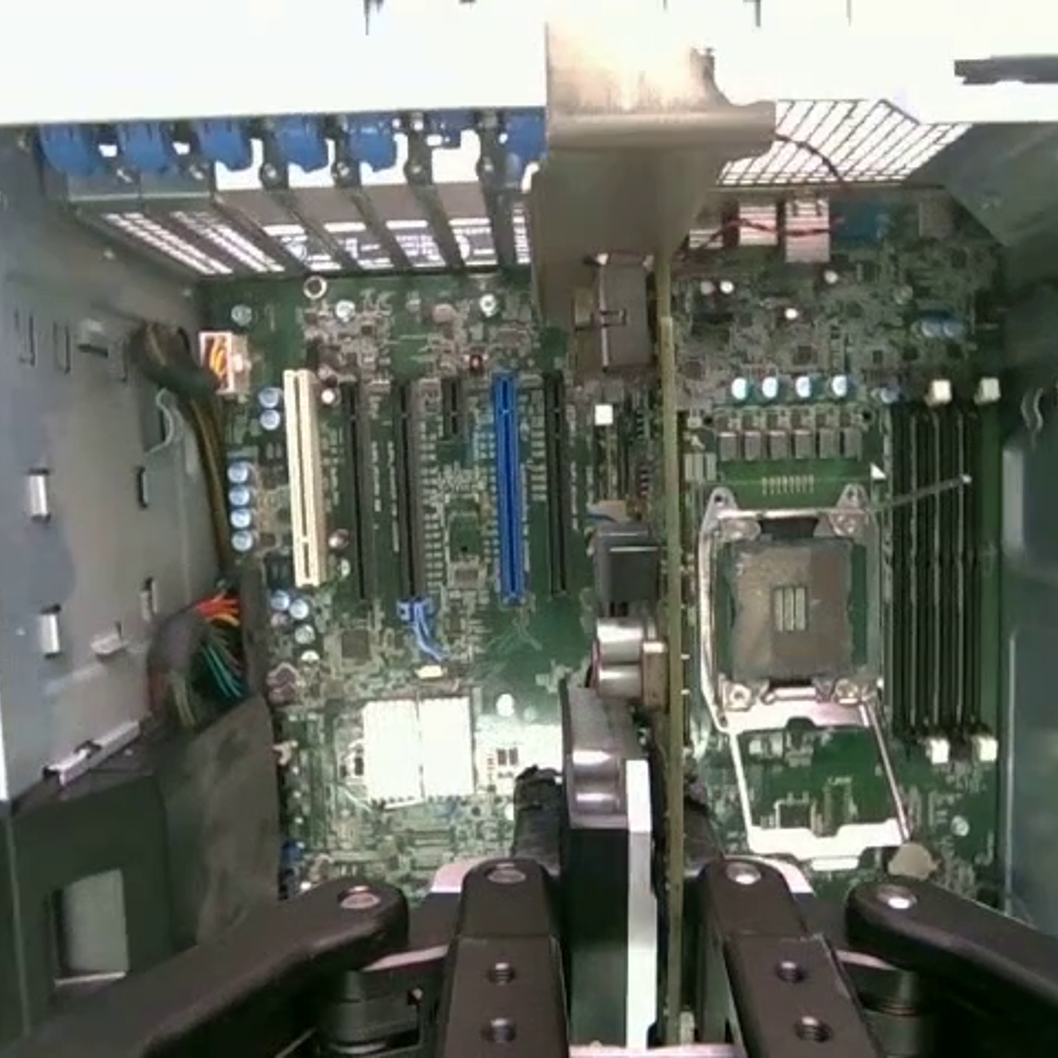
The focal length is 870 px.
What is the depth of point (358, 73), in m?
0.201
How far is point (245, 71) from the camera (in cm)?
20.0
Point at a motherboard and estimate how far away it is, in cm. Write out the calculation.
Location: (441, 486)
Edge pixels: (239, 554), (995, 545)
Size in the image = √((995 - 239)² + (554 - 545)²) = 756 px
Actual size ≈ 31.5 cm
Depth = focal length · actual size / size in the image = 870 · 31.5 / 756 = 36.2 cm
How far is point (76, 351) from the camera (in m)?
0.259
